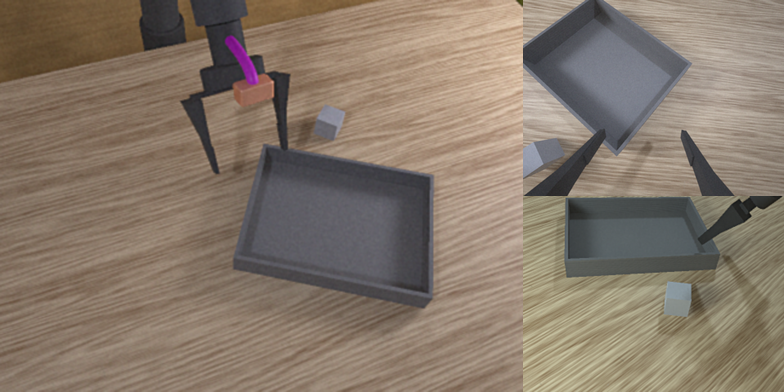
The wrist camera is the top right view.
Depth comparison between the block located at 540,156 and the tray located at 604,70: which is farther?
The tray

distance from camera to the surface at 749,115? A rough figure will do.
209 mm

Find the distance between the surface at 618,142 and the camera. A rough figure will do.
183 mm

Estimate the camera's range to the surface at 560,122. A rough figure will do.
192 mm

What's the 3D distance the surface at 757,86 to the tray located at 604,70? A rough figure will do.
353 mm

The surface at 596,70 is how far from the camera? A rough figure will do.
216 mm

